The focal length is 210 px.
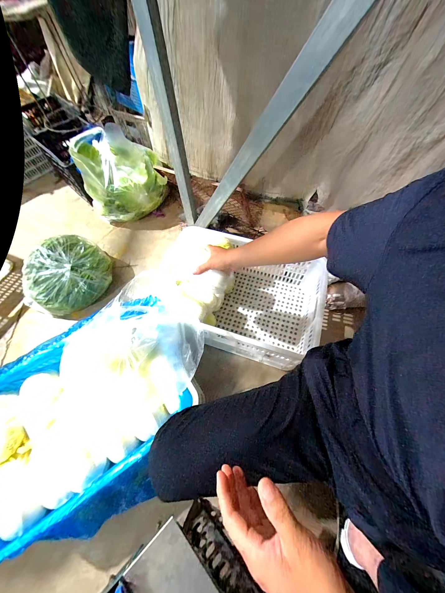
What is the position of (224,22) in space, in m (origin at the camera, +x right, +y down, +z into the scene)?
(0.007, -0.827, 0.640)

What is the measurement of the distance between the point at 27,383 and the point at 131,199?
874 mm

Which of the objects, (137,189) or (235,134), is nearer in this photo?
(235,134)

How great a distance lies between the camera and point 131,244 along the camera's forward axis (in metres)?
1.112

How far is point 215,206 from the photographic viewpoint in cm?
83.9

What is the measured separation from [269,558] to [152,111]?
139.2cm

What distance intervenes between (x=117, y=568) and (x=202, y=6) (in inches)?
67.22

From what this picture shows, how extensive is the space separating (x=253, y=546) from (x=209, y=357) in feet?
2.026

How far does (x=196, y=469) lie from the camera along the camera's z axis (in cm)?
39.3

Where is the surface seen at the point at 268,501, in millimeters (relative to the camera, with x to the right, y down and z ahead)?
(47, 210, 218)

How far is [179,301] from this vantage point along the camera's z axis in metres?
0.736

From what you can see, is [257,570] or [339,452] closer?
[257,570]

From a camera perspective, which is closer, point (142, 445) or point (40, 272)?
point (142, 445)

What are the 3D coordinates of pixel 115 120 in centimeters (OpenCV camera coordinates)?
(-67.8, -111.7, 135.1)

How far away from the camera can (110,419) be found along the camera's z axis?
2.040 ft

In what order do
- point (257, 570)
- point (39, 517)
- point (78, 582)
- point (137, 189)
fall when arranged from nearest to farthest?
point (257, 570) < point (39, 517) < point (78, 582) < point (137, 189)

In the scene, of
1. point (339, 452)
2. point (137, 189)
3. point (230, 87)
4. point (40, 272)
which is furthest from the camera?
point (137, 189)

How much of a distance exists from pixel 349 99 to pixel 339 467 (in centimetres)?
87.8

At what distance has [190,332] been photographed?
60.1 cm

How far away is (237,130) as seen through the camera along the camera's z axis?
2.717 ft

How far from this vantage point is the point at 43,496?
54.7 centimetres

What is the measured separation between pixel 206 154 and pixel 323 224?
809 millimetres

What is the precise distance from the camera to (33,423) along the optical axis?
630 millimetres
